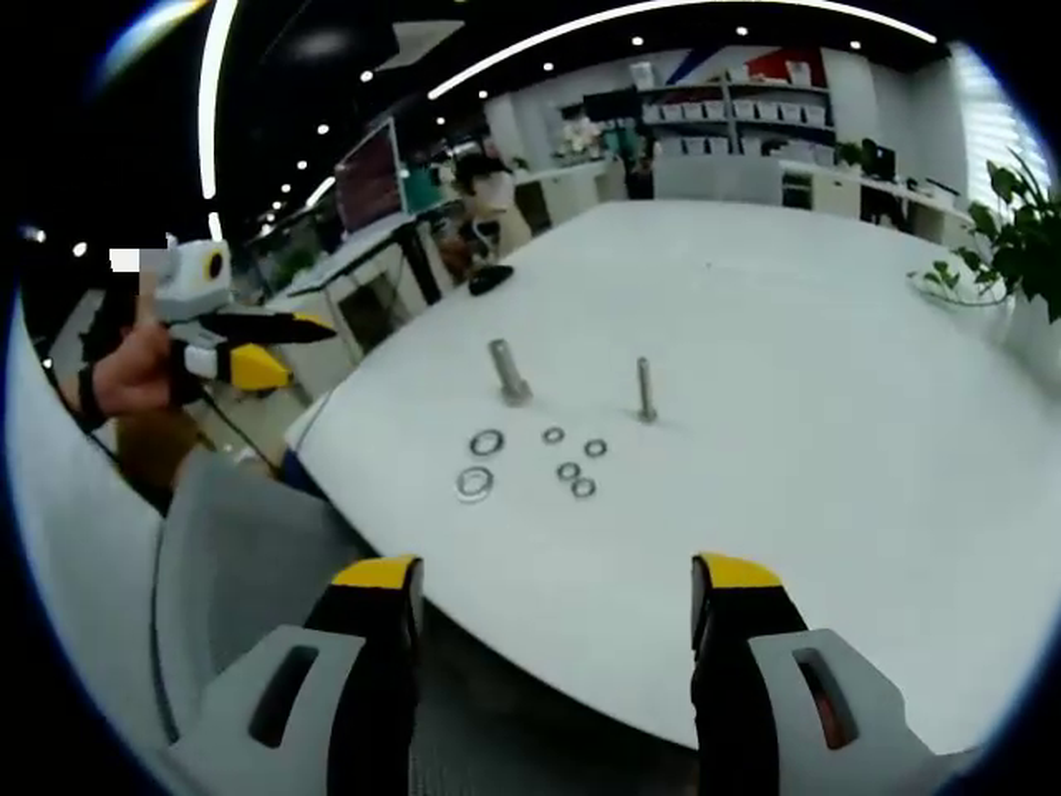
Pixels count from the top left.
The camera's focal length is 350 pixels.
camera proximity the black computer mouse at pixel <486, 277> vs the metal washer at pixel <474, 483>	The metal washer.
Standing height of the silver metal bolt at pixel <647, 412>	5.5 centimeters.
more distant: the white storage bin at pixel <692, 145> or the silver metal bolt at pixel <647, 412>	The white storage bin.
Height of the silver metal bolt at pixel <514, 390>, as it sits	6.7 centimeters.
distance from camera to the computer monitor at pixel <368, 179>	64.4 centimeters.
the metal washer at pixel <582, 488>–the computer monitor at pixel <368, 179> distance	84.4 centimeters.
